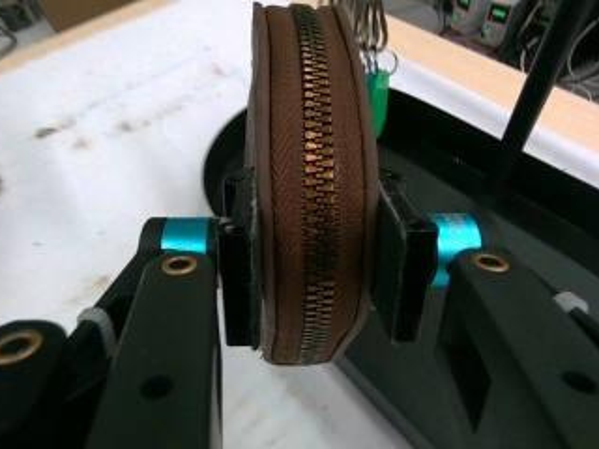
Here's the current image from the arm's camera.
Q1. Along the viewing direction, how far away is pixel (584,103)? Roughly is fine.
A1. Close to 0.33 m.

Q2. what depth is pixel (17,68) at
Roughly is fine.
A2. Approximately 0.41 m.

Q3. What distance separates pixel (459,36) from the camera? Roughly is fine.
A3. 1.66 m.

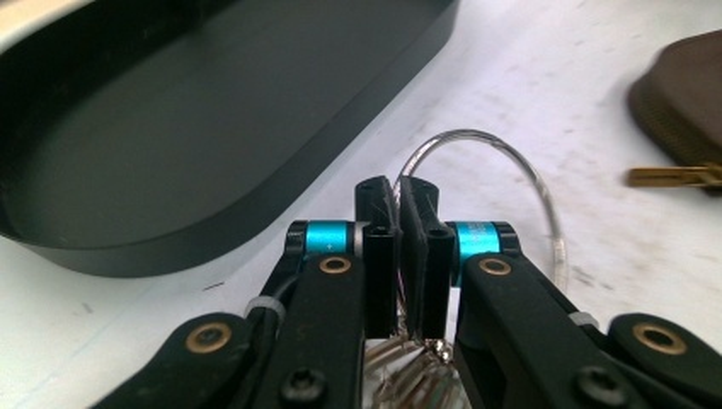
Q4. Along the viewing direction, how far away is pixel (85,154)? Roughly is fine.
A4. Close to 0.18 m.

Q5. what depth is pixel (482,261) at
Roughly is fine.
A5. Approximately 0.08 m.

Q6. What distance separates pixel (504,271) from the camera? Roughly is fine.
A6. 0.07 m.

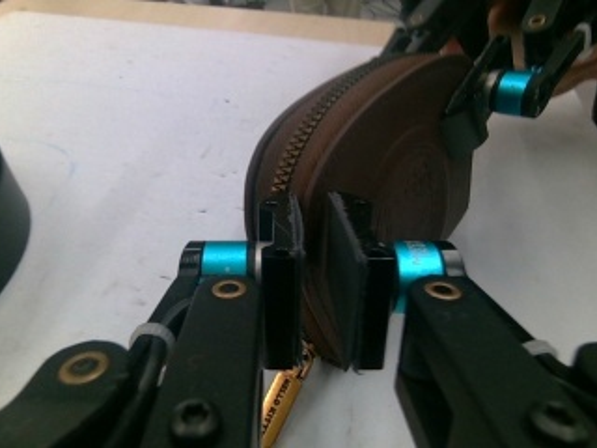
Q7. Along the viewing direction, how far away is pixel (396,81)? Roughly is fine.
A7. Close to 0.11 m.

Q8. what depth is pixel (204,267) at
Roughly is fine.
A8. Approximately 0.08 m.

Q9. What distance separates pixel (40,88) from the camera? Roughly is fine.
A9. 0.28 m.

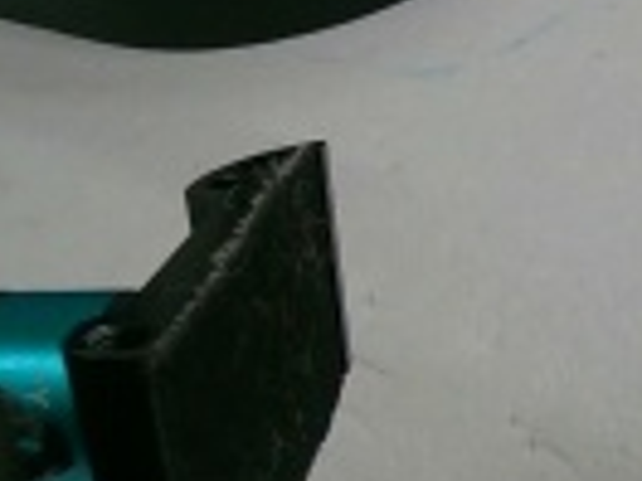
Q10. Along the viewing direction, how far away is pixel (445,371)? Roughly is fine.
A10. Close to 0.17 m.

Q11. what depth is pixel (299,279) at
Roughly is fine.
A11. Approximately 0.10 m.

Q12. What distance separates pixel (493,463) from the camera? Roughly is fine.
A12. 0.15 m.

